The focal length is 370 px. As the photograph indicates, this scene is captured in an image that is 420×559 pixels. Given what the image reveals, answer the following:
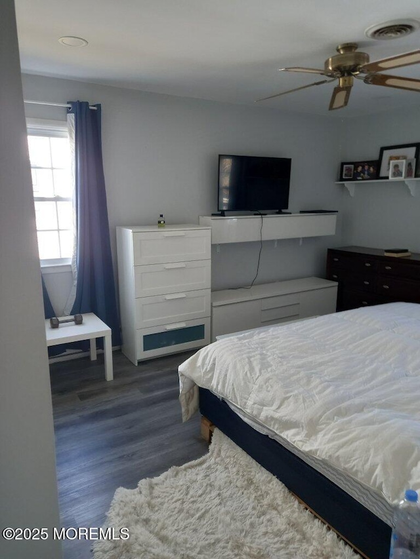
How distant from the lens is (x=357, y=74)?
7.35 feet

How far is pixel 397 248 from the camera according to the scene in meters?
4.37

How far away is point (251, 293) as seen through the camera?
398 cm

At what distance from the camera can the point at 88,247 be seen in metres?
3.29

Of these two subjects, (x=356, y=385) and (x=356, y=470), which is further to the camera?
(x=356, y=385)

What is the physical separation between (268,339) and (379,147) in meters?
3.27

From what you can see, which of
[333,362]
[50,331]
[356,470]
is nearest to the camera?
[356,470]

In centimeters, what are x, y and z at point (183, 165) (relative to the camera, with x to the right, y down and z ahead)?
(-27, -114, 374)

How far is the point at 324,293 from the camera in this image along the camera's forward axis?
4402 mm

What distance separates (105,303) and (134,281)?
46 centimetres

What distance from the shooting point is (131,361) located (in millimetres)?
3408

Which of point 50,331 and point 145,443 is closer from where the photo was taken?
point 145,443

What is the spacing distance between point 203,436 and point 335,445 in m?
1.06

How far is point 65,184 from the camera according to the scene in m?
3.33

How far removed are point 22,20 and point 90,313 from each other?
2187mm

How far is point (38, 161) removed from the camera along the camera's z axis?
3.19 meters

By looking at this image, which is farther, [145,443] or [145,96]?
[145,96]

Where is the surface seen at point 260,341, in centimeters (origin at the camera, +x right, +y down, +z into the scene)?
(31, 38, 229)

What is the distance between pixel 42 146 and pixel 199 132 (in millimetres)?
1493

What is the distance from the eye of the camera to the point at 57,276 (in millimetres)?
3311

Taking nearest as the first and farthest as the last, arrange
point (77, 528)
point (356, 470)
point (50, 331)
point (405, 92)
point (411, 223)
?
point (356, 470) < point (77, 528) < point (50, 331) < point (405, 92) < point (411, 223)

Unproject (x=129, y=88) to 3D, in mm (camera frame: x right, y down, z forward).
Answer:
(-715, -1705, 3334)

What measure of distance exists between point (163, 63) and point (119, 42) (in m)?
0.45
